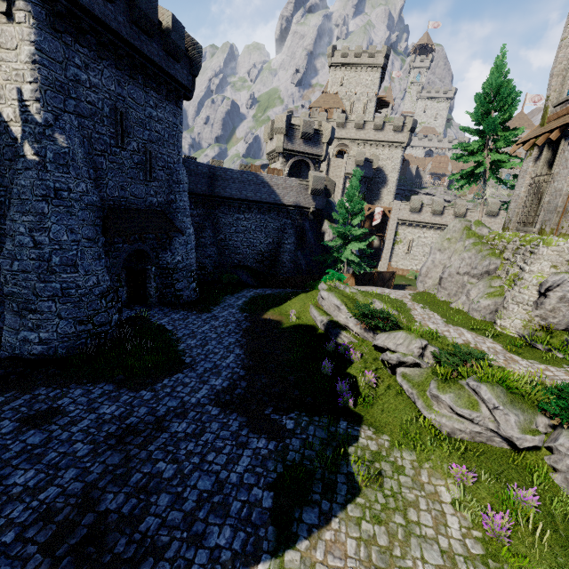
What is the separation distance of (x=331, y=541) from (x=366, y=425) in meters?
4.50

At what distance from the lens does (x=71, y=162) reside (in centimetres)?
1195

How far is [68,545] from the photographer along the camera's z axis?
594cm

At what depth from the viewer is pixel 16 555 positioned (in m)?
5.77

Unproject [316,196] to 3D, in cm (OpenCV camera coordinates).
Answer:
(338, -912, 2964)

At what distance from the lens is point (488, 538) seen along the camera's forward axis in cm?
682

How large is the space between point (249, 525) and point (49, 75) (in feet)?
54.5

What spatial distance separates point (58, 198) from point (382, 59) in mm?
63627

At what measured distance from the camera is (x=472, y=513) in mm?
7328

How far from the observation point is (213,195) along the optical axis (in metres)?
26.4

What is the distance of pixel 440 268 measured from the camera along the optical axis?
23.1 meters

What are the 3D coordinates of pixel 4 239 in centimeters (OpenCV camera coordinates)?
(-1263, -202, 1281)

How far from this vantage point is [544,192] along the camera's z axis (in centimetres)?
1594

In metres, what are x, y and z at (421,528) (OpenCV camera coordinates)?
(3.33, 5.92, 6.91)

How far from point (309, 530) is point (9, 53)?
1848 centimetres

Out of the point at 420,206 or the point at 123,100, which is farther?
the point at 420,206

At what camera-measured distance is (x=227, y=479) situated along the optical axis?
24.9ft

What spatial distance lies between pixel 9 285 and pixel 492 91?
3316 cm

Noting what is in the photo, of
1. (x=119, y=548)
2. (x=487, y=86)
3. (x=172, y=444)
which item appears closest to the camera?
(x=119, y=548)

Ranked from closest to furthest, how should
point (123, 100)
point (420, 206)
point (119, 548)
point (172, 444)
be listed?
1. point (119, 548)
2. point (172, 444)
3. point (123, 100)
4. point (420, 206)

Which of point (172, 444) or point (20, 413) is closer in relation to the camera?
point (172, 444)

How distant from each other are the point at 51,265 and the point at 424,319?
716 inches

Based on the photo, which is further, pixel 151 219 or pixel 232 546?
pixel 151 219
